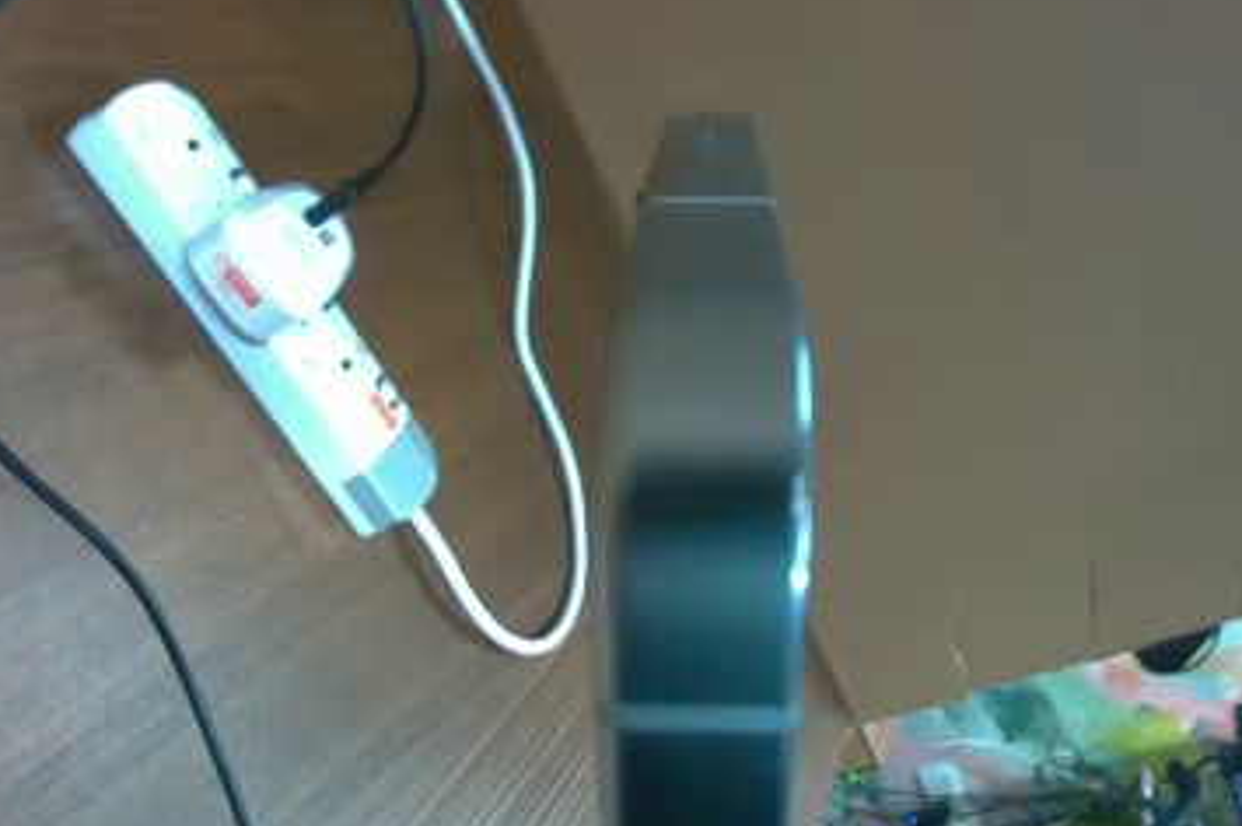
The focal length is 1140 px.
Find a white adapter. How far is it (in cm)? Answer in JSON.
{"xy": [253, 264], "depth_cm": 44.4}
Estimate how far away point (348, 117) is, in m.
0.612
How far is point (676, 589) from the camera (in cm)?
5.3
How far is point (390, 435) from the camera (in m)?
0.527
